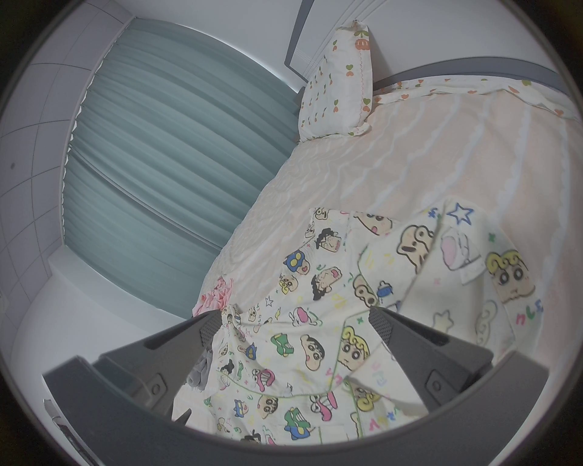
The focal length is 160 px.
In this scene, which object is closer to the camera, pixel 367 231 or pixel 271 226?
pixel 367 231

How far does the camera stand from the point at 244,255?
0.659 m

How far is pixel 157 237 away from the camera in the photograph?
1.419 metres

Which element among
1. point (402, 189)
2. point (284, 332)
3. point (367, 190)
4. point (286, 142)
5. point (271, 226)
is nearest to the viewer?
point (402, 189)

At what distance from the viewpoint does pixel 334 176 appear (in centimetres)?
37.2

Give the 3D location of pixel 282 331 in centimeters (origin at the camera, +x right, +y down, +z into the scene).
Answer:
(-1.3, 16.1, 23.2)

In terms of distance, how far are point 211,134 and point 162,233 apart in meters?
1.148

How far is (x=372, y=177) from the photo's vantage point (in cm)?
26.1

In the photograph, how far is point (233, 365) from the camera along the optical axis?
287 mm

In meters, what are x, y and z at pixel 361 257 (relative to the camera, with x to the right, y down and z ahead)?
(0.083, 0.029, 0.175)

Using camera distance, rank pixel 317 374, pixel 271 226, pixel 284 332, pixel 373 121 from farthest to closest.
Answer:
pixel 271 226 → pixel 373 121 → pixel 284 332 → pixel 317 374

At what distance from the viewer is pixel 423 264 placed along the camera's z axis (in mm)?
131

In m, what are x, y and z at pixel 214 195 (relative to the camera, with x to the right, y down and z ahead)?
(-0.726, -0.357, 1.375)

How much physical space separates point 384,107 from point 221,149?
1.289 metres

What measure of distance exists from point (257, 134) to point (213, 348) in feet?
4.894

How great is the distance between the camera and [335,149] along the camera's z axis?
0.456 metres

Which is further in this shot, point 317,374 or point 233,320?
point 233,320

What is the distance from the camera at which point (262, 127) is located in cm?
120.4

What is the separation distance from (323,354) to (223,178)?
4.883 feet

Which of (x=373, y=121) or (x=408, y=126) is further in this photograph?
(x=373, y=121)

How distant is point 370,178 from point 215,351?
66.2 centimetres

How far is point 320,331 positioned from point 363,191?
0.771 feet

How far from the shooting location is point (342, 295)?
0.578 feet
